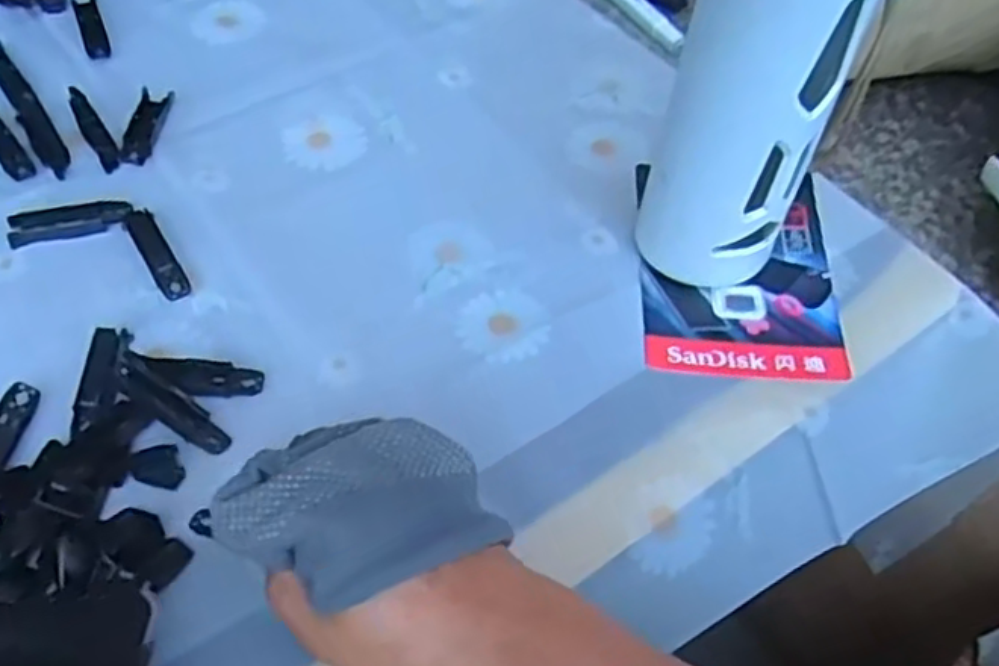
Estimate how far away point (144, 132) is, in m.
0.510
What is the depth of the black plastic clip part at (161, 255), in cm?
46.6
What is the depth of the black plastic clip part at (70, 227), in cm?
48.1
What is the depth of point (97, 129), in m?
0.507
